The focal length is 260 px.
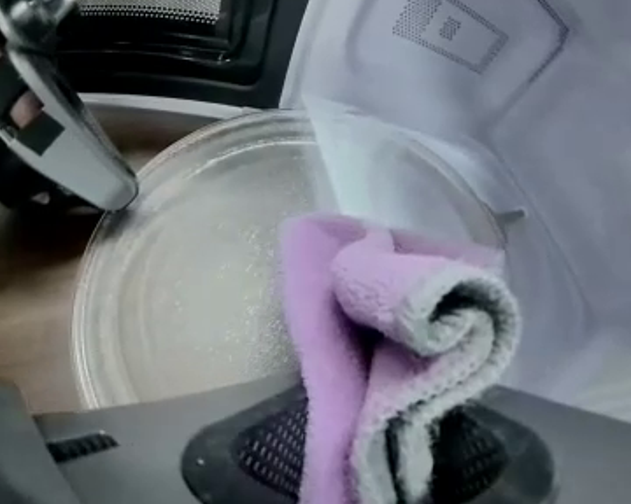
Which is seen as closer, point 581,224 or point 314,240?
point 314,240

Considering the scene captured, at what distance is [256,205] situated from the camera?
174 mm

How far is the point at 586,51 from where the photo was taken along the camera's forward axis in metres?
0.142

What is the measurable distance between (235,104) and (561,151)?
34.9 cm

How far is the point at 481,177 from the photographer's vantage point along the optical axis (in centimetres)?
24.7

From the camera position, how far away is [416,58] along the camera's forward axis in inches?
8.21

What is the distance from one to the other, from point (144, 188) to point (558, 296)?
36.1 centimetres

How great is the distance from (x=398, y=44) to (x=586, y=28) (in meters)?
0.211

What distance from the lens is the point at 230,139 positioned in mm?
176

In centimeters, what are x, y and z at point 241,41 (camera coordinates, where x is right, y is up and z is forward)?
(-6.5, 16.0, 17.5)

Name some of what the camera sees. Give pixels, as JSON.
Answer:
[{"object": "cloth", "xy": [388, 322]}]

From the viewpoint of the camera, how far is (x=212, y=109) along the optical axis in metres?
0.223

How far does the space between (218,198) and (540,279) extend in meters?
0.290

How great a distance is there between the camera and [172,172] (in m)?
0.169

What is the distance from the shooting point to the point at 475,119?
26.8 centimetres

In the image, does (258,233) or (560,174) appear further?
(560,174)

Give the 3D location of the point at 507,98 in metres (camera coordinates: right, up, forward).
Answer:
(0.228, 0.193, 0.241)

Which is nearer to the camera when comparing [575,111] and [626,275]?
[626,275]
